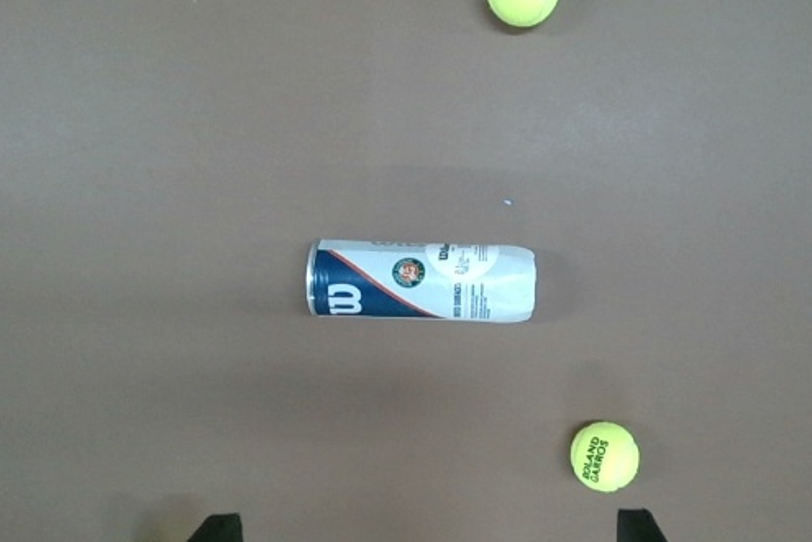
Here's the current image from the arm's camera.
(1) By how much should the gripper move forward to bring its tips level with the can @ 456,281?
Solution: around 42.6 cm
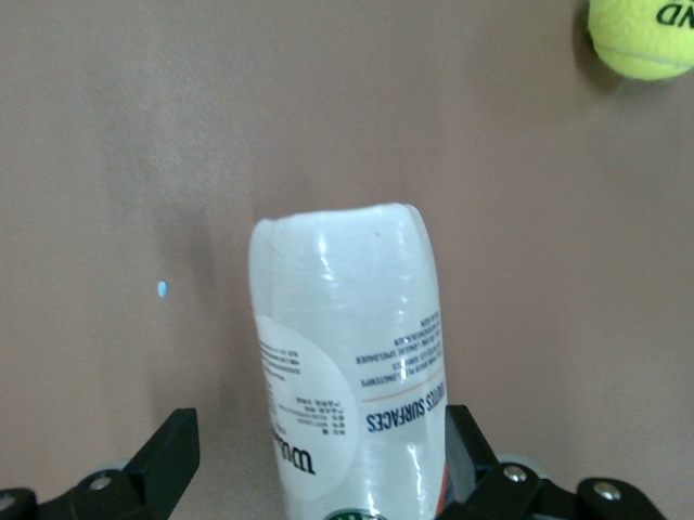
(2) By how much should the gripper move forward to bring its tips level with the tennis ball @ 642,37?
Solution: around 4.1 cm
